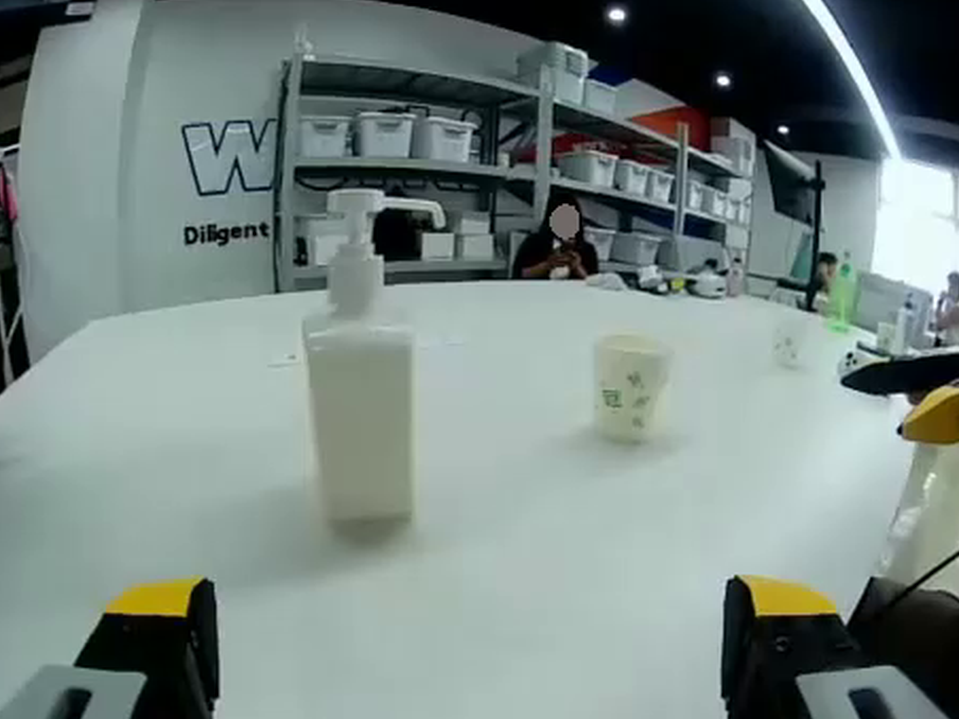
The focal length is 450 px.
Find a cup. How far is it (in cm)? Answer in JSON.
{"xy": [629, 361], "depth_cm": 35.2}
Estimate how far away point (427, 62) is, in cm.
265.7
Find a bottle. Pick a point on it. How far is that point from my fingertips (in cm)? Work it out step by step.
Where the fingertips would meet: pixel (465, 563), depth ≈ 12.4 cm
Bottle: pixel (361, 346), depth ≈ 22.1 cm
Forward = object depth − fingertip depth = 22.1 − 12.4 = 9.7 cm
Right of the fingertips ≈ -5.4 cm
Down from the fingertips ≈ -7.3 cm
Straight-line distance = √(forward² + right² + down²) = √(9.7² + (-5.4)² + (-7.3)²) = 13.3 cm
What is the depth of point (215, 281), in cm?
256.2
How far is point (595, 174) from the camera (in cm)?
309.2
